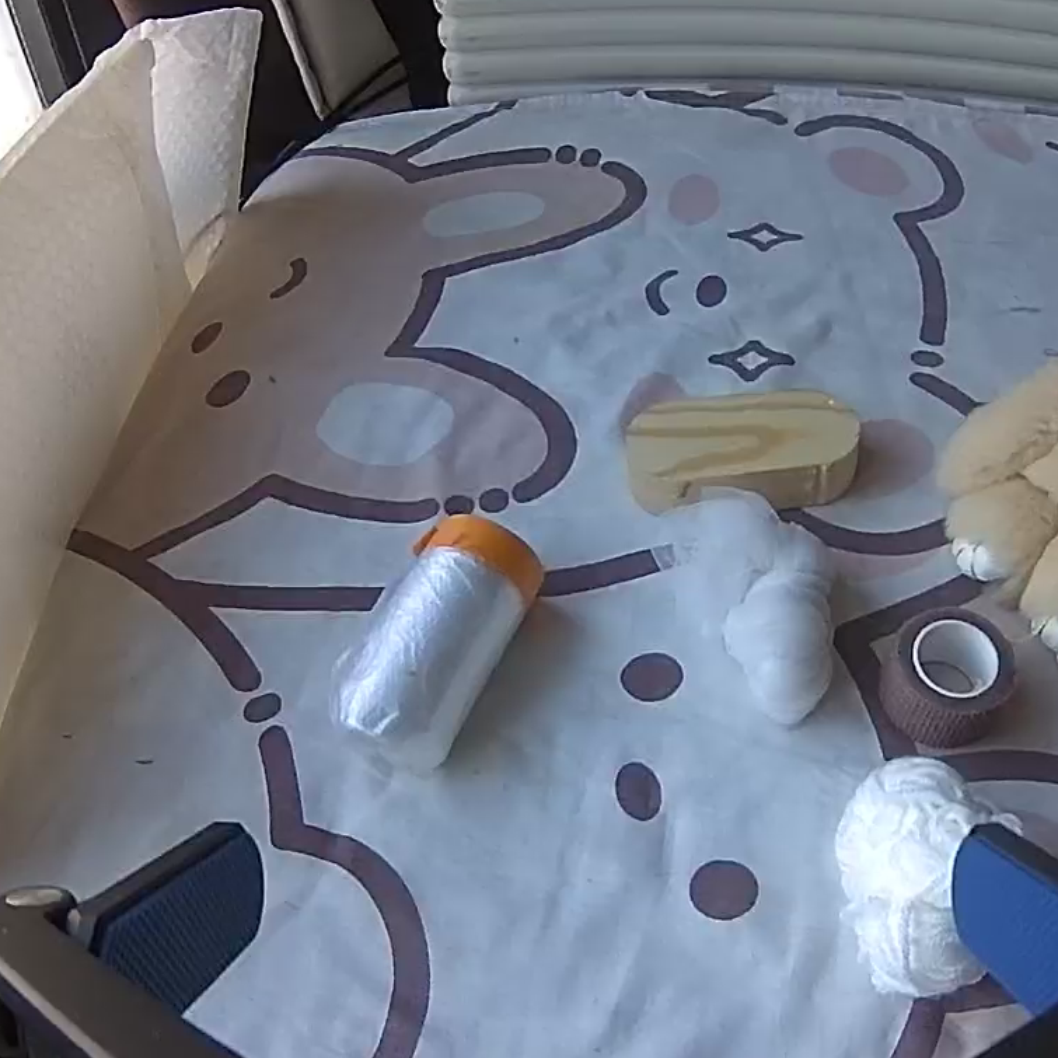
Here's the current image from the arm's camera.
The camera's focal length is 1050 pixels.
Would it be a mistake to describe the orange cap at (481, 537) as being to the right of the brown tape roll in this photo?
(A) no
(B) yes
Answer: B
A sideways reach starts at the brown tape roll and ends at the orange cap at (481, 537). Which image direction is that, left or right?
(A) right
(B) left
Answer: B
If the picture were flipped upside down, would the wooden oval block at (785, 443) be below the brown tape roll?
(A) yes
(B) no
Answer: A
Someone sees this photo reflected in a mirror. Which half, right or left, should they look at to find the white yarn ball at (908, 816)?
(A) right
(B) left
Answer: B
